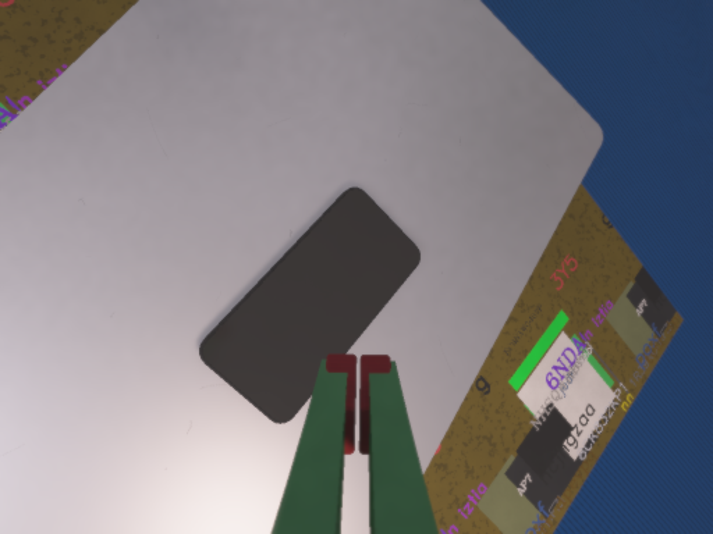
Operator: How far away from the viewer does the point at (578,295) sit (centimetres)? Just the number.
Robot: 40.5
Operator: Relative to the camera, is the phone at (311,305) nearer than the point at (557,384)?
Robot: Yes.
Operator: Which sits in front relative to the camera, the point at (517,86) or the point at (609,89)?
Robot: point at (517,86)
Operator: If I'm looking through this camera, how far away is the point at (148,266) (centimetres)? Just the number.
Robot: 28.4
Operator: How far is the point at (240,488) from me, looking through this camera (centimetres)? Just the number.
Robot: 29.2
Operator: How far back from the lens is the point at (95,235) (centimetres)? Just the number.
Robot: 27.5
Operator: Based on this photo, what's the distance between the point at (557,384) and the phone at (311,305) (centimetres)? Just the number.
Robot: 22.2
